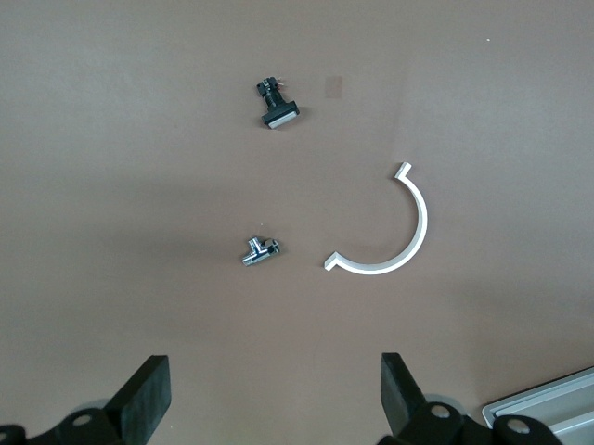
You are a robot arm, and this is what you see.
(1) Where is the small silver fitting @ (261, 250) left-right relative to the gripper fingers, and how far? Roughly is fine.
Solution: 5 centimeters left
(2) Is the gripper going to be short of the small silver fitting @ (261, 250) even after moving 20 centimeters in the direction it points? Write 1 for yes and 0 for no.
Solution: 1
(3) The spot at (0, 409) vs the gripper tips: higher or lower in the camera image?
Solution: lower
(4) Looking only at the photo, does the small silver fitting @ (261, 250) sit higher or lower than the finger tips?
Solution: higher
